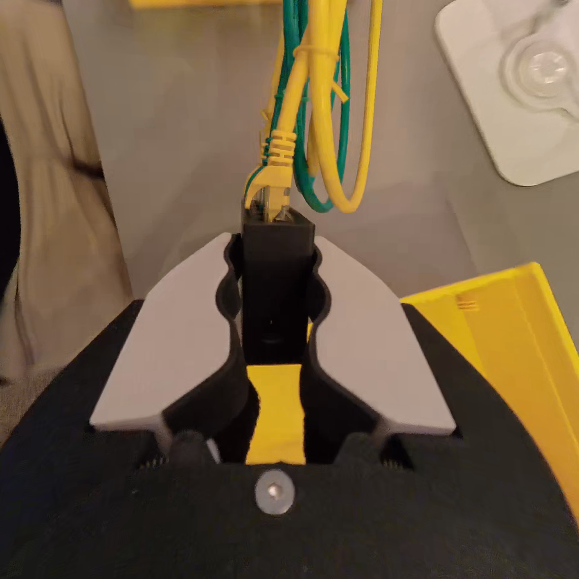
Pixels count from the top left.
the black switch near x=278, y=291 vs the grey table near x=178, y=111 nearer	black switch
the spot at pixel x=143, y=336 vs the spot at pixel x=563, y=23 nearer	spot at pixel x=143, y=336
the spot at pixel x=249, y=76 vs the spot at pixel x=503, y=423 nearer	spot at pixel x=503, y=423
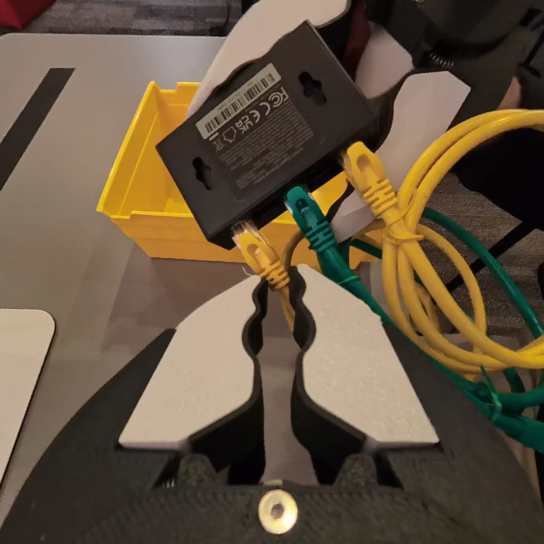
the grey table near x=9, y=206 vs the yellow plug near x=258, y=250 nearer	yellow plug
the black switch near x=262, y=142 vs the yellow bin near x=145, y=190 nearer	black switch
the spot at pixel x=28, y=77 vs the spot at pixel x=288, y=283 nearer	spot at pixel x=288, y=283
